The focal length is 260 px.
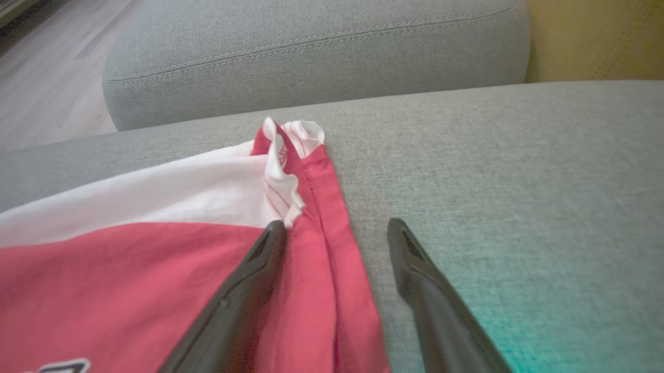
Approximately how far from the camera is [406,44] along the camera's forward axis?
26.9cm

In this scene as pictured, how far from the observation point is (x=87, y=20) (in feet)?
4.771

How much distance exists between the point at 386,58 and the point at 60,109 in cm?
130.6

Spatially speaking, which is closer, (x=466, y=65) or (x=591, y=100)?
(x=591, y=100)

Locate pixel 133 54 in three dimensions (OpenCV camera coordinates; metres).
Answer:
(-0.236, -0.182, 0.292)

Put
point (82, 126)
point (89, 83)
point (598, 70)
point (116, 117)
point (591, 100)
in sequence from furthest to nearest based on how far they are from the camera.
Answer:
point (89, 83)
point (82, 126)
point (116, 117)
point (598, 70)
point (591, 100)

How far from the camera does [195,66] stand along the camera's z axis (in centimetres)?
28.0

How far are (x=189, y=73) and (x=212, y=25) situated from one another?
61 mm

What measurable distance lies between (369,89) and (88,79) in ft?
4.474

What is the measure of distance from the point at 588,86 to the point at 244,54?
0.298 metres

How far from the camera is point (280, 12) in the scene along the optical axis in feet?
0.902

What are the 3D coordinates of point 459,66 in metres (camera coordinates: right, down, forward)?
(0.143, -0.159, 0.283)

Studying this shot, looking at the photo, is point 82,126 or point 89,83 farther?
point 89,83

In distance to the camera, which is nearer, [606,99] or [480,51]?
[606,99]

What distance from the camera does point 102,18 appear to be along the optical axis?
1.426 metres

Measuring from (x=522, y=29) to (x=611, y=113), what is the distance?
23.0 cm

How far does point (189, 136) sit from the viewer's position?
0.171 metres

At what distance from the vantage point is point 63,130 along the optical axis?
85.3 cm

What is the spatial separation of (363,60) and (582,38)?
0.766 feet

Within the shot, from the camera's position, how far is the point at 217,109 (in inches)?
11.87

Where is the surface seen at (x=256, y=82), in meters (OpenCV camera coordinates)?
(-0.086, -0.142, 0.286)

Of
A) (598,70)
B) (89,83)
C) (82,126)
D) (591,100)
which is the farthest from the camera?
(89,83)

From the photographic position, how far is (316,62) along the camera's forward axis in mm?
276
